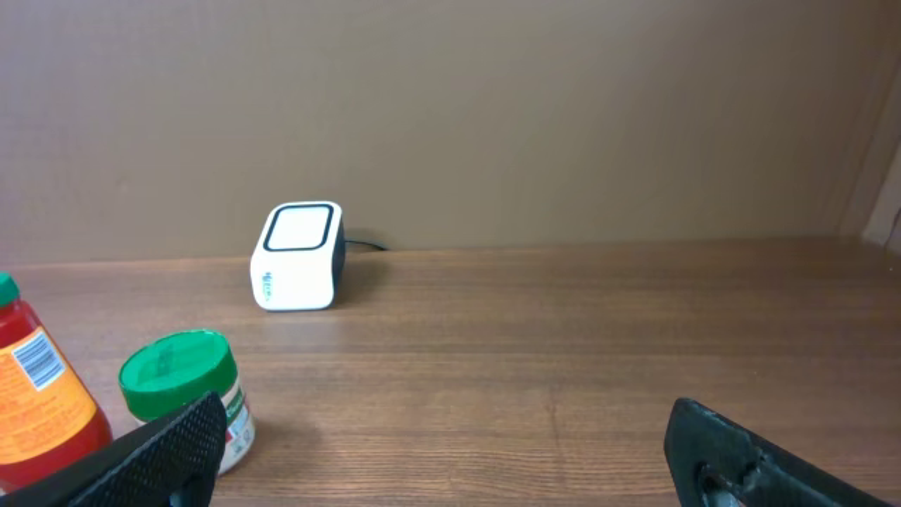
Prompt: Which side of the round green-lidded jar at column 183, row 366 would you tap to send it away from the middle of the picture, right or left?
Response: right

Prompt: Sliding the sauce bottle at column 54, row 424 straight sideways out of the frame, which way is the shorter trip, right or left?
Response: left

